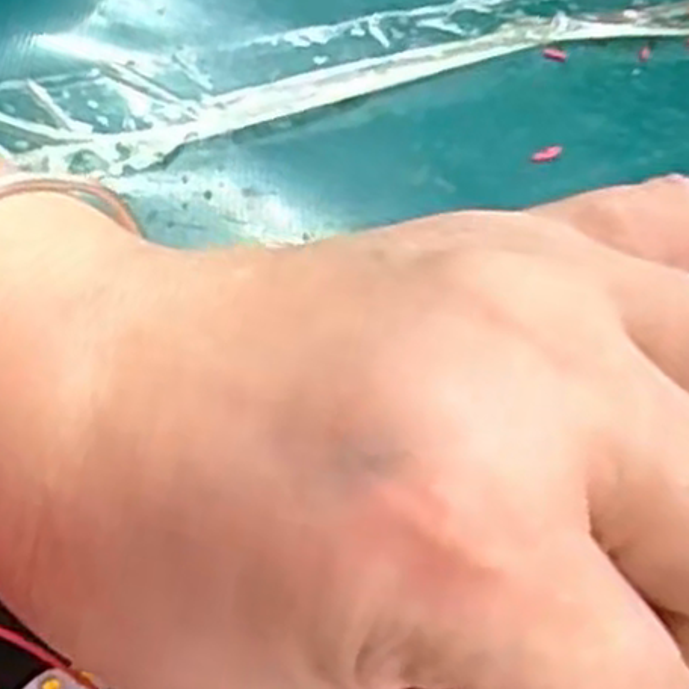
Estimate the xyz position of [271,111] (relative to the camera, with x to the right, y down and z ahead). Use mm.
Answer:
(-21, -67, 309)

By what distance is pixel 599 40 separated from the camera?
35.4 cm

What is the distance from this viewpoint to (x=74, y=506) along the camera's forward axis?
148 mm

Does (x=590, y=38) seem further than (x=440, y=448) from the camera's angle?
Yes

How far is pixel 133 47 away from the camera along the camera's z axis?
0.334 metres

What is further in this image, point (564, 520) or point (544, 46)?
point (544, 46)

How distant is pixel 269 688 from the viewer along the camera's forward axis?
143 millimetres

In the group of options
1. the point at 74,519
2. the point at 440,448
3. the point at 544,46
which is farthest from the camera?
the point at 544,46

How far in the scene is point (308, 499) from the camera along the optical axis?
0.425 ft

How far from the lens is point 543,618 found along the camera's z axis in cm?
13.0

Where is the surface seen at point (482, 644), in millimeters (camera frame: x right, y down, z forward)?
(16, 35, 128)

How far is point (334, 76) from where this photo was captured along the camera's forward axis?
1.065ft

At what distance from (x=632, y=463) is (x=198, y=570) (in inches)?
2.19

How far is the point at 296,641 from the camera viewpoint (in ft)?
0.445

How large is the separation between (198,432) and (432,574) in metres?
0.036

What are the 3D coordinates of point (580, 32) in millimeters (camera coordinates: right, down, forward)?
(75, -100, 352)

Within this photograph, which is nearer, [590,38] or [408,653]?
[408,653]

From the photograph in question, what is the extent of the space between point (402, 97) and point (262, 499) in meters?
0.216

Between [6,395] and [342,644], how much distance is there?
6.5 centimetres

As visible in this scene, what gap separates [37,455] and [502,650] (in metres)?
0.071

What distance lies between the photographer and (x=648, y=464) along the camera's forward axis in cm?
13.7

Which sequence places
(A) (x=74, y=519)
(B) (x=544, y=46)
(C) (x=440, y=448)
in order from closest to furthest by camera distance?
(C) (x=440, y=448), (A) (x=74, y=519), (B) (x=544, y=46)

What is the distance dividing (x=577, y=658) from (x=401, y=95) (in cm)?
22.4
